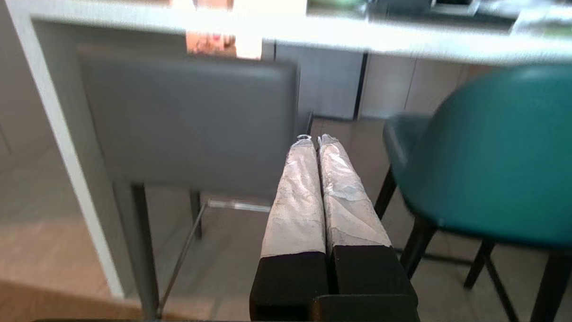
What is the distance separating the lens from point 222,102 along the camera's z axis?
0.510 m

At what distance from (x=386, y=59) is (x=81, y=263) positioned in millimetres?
2103

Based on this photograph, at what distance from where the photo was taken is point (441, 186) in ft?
1.658

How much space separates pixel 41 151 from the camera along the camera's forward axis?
5.794ft

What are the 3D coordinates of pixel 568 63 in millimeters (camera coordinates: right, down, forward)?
(334, -115, 356)

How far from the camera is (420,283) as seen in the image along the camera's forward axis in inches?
43.47

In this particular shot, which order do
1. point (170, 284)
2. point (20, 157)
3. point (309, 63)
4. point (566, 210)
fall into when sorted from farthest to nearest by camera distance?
point (309, 63) > point (20, 157) > point (170, 284) > point (566, 210)

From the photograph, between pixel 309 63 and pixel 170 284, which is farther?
pixel 309 63

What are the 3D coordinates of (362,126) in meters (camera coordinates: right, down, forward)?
(0.570, -0.257, 2.266)

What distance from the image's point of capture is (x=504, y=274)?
1.150 metres

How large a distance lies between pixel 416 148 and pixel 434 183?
0.235ft

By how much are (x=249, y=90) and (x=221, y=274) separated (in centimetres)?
81.5

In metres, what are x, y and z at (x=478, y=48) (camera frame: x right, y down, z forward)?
(0.293, -0.171, 0.459)

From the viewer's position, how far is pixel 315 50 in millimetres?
2128

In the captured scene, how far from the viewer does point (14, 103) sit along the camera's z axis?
63.49 inches

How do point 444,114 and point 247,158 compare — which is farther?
point 247,158

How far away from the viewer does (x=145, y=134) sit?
0.560m

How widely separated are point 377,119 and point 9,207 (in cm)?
225.5

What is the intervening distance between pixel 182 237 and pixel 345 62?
5.216 feet

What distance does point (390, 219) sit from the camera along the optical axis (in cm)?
141.4

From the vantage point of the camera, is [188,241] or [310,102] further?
[310,102]

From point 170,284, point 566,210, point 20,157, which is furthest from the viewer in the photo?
point 20,157

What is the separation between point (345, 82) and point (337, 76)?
75mm
